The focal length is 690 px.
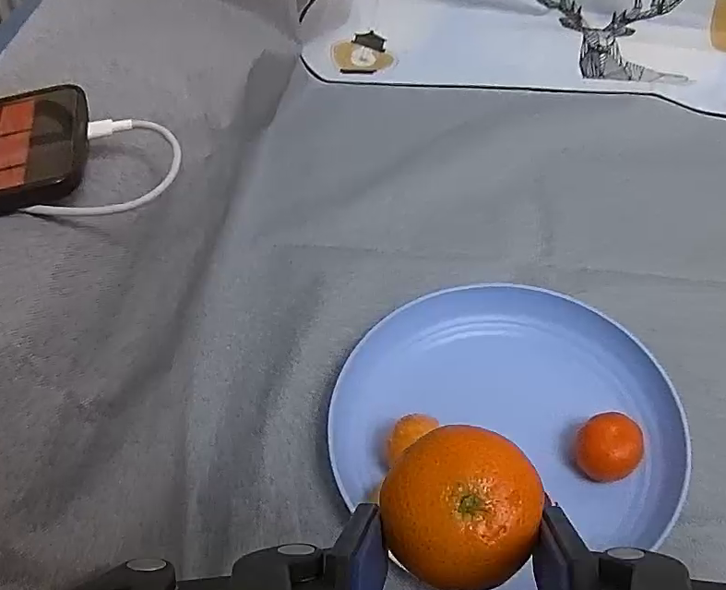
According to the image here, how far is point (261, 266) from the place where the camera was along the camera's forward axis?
450 millimetres

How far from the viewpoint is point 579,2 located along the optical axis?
622mm

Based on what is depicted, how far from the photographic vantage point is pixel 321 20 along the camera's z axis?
58.1cm

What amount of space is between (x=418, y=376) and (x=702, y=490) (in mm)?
175

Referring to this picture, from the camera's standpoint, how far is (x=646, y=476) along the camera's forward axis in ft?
1.097

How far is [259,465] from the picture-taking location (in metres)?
0.352

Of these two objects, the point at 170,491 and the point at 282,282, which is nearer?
the point at 170,491

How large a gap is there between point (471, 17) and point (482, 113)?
0.498 ft

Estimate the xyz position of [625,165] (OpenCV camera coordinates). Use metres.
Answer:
(0.205, -0.106, 0.510)

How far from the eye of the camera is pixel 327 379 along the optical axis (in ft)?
1.262

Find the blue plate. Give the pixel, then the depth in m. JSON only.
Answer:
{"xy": [520, 330], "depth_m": 0.400}

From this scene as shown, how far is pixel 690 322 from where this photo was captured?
41.3 centimetres

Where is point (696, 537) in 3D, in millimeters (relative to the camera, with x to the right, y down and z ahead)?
(177, 129, 320)

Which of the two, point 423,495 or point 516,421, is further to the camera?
point 516,421

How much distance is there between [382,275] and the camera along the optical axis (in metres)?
0.441

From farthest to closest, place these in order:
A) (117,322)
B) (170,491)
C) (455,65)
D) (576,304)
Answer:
(455,65) > (576,304) > (170,491) > (117,322)

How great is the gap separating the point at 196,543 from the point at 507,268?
26.1cm

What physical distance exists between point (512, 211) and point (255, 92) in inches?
7.85
